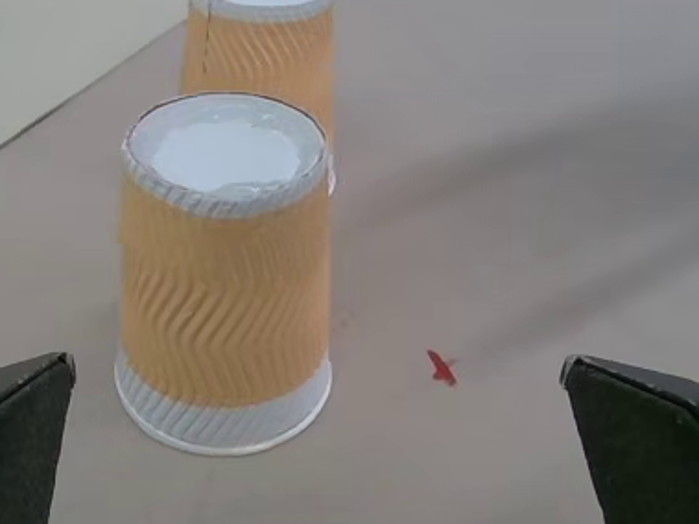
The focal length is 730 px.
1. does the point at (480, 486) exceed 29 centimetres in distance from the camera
No.
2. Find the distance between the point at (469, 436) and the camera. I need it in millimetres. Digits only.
229
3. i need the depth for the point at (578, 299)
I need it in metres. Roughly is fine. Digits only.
0.29
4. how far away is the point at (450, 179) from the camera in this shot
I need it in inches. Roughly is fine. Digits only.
14
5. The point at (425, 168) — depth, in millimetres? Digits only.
349
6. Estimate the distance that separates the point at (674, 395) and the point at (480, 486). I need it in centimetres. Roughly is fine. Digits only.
14
